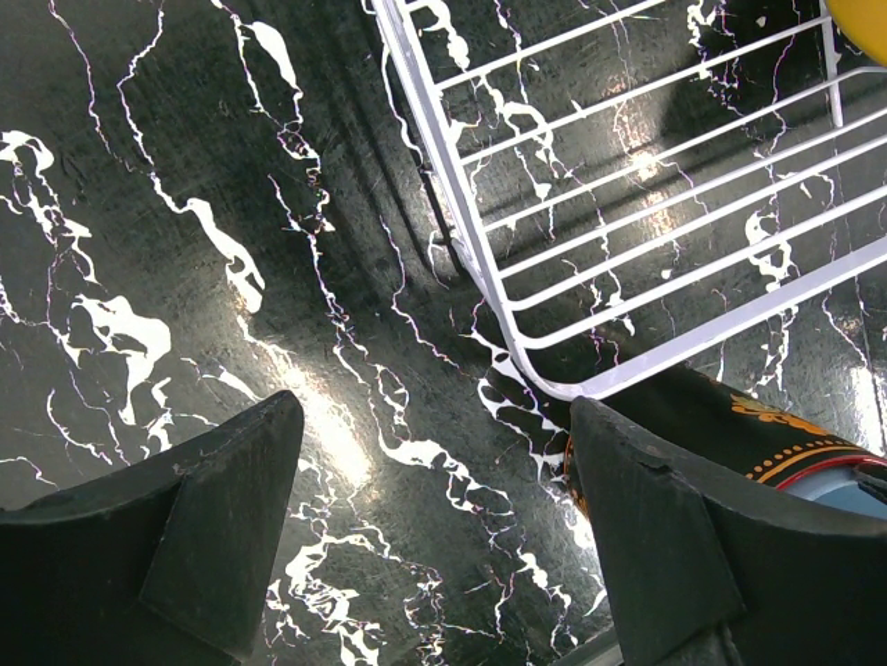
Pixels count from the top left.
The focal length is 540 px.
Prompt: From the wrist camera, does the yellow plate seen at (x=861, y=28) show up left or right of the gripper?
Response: right

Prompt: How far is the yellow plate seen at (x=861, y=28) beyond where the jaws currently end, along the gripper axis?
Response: 14.4 centimetres

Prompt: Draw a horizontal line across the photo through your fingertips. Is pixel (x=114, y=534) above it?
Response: no

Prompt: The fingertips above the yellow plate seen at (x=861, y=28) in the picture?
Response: no

